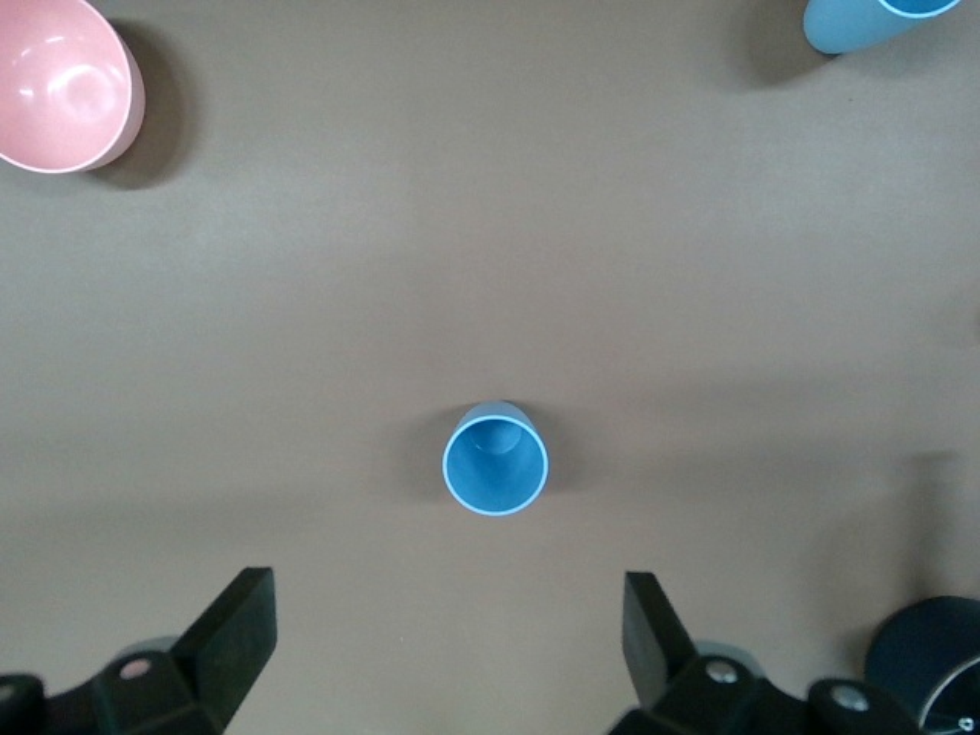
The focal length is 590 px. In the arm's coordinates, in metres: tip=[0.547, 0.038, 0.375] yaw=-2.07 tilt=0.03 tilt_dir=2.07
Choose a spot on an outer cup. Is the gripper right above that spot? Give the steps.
Outer cup: at (495, 458)
Spot straight below the gripper: (484, 378)
Error right in the image ~ 0.009 m
Error up in the image ~ -0.074 m
Image right, in the arm's axes = (cos(yaw), sin(yaw)) = (cos(-2.07), sin(-2.07)) = (-0.479, -0.878)
Image up, in the arm's axes = (-sin(yaw), cos(yaw)) = (0.878, -0.479)
Move = error right * image right + error up * image up = 0.009 * (-0.479, -0.878) + (-0.074) * (0.878, -0.479) = (-0.069, 0.028) m
Goal = tip + move = (0.547, 0.038) + (-0.069, 0.028) = (0.478, 0.066) m
Length of the move = sqrt((-0.069)**2 + 0.028**2) = 0.074 m
Lined up (within 0.02 m)? 0.074 >= 0.02, so no
